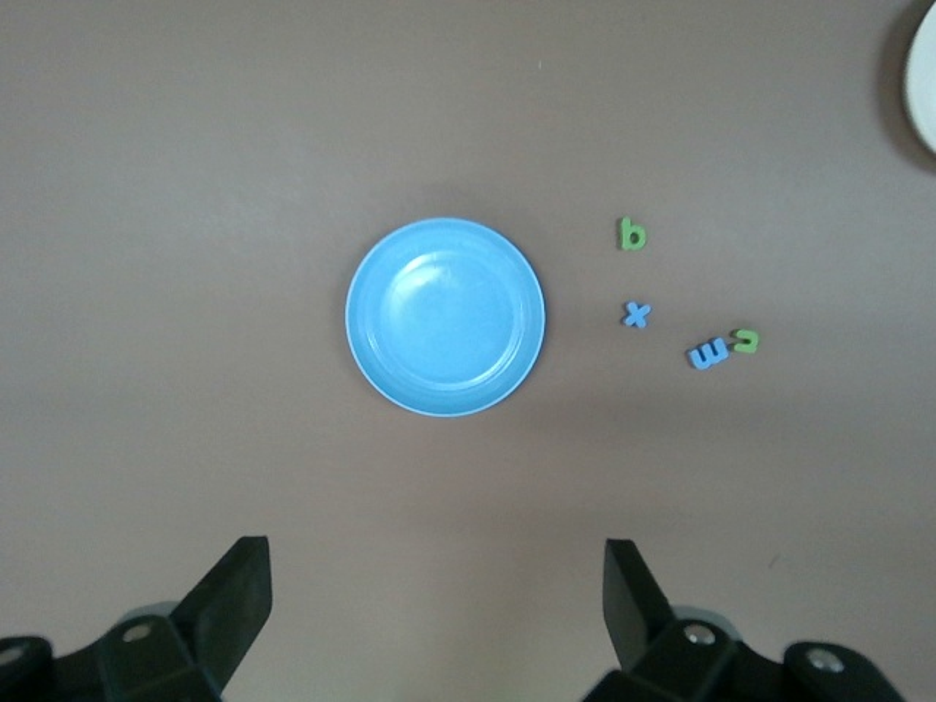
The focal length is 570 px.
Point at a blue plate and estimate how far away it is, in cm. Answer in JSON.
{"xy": [446, 310], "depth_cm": 58.7}
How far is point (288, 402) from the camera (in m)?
0.604
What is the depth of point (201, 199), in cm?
56.8
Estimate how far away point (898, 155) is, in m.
0.574
